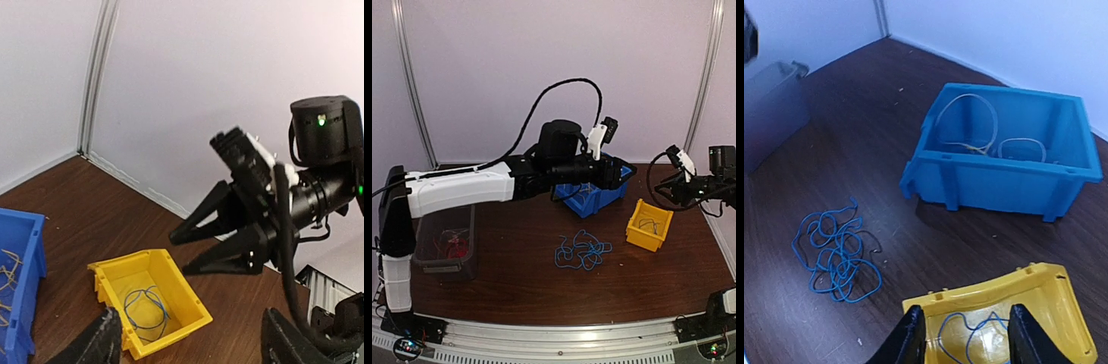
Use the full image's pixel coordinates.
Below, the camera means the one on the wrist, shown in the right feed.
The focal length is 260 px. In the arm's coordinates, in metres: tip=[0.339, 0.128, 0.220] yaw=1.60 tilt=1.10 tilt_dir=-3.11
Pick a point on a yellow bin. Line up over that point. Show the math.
Yellow bin: at (982, 288)
Spot straight below the gripper: (970, 343)
Gap right in the image ≈ 0.012 m
Gap up in the image ≈ 0.048 m
Image right, in the arm's axes = (cos(yaw), sin(yaw)) = (cos(1.60), sin(1.60)) = (-0.029, 1.000)
Image up, in the arm's axes = (-sin(yaw), cos(yaw)) = (-1.000, -0.029)
Move = gap right × image right + gap up × image up = 0.012 × (-0.029, 1.000) + 0.048 × (-1.000, -0.029) = (-0.048, 0.011) m
Target = tip + move = (0.339, 0.128) + (-0.048, 0.011) = (0.291, 0.139) m
Length of the move = √((-0.048)² + 0.011²) = 0.049 m
Lined up already (within 0.02 m)? 0.049 ≥ 0.02, so no
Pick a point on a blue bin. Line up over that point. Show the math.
Blue bin: at (1005, 186)
Spot straight below the gripper: (970, 343)
Gap right in the image ≈ 0.046 m
Gap up in the image ≈ 0.171 m
Image right, in the arm's axes = (cos(yaw), sin(yaw)) = (cos(1.60), sin(1.60)) = (-0.029, 1.000)
Image up, in the arm's axes = (-sin(yaw), cos(yaw)) = (-1.000, -0.029)
Move = gap right × image right + gap up × image up = 0.046 × (-0.029, 1.000) + 0.171 × (-1.000, -0.029) = (-0.172, 0.041) m
Target = tip + move = (0.339, 0.128) + (-0.172, 0.041) = (0.167, 0.169) m
Length of the move = √((-0.172)² + 0.041²) = 0.177 m
Lined up already (within 0.02 m)? 0.177 ≥ 0.02, so no
